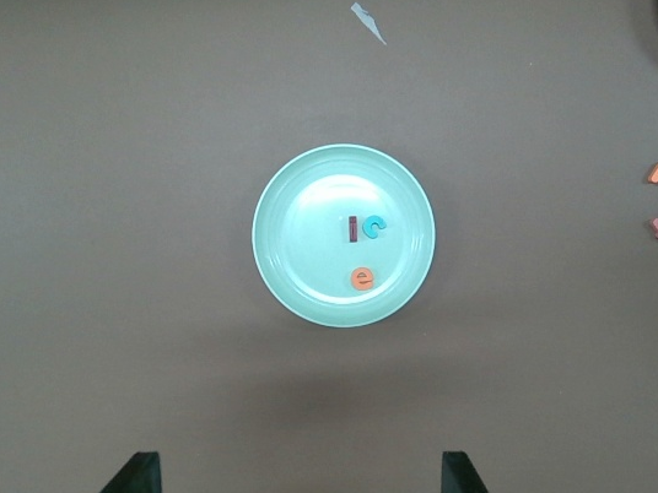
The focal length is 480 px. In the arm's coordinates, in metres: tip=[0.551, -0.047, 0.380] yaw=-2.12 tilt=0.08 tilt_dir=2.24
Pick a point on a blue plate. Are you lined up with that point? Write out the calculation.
Blue plate: at (319, 271)
Going straight down, the gripper lands at: (332, 284)
Error right in the picture ≈ -0.015 m
Error up in the picture ≈ 0.014 m
Picture right, in the arm's axes = (cos(yaw), sin(yaw)) = (cos(-2.12), sin(-2.12)) = (-0.522, -0.853)
Picture up, in the arm's axes = (-sin(yaw), cos(yaw)) = (0.853, -0.522)
Move = error right × picture right + error up × picture up = -0.015 × (-0.522, -0.853) + 0.014 × (0.853, -0.522) = (0.020, 0.005) m
Goal = tip + move = (0.551, -0.047) + (0.020, 0.005) = (0.571, -0.042) m
Length of the move = √(0.020² + 0.005²) = 0.021 m
Lined up (within 0.02 m)? 0.021 ≥ 0.02, so no
